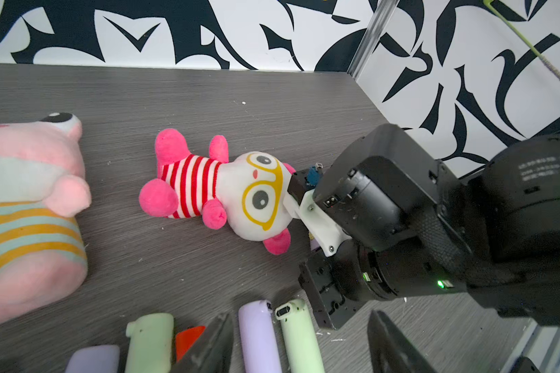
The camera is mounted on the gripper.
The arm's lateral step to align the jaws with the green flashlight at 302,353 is 6 mm to the right.
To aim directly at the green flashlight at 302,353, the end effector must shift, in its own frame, down.
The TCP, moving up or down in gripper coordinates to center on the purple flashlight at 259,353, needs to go 152 mm down.
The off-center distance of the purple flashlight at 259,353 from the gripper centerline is 38 mm to the left.
